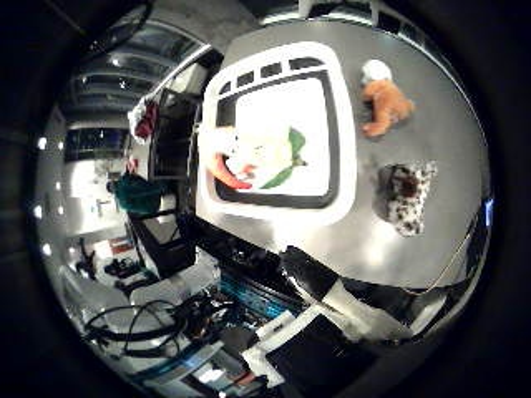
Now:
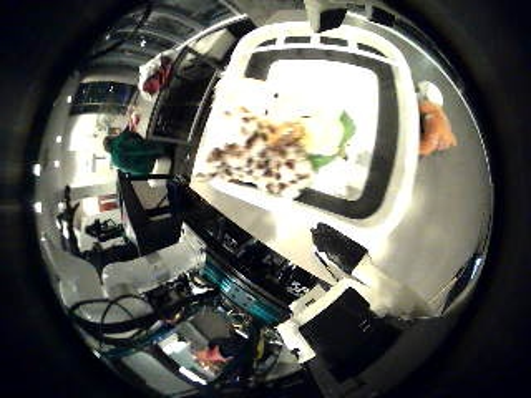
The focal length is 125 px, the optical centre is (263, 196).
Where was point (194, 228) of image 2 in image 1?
[207, 250]
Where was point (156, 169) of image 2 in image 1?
[163, 206]
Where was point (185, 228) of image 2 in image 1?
[198, 251]
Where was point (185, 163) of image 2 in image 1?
[187, 196]
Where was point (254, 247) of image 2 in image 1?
[266, 260]
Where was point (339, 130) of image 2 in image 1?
[288, 147]
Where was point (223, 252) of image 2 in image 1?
[234, 265]
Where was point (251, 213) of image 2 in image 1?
[248, 224]
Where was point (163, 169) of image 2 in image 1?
[169, 205]
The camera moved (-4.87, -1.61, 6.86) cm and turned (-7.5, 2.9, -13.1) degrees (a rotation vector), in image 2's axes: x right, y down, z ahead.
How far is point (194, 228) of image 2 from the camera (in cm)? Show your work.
In image 1: (207, 250)
Lens distortion: too large to triangulate
Depth ≈ 40.7 cm
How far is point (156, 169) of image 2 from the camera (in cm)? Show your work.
In image 1: (163, 206)
Lens distortion: too large to triangulate
Depth ≈ 144.2 cm
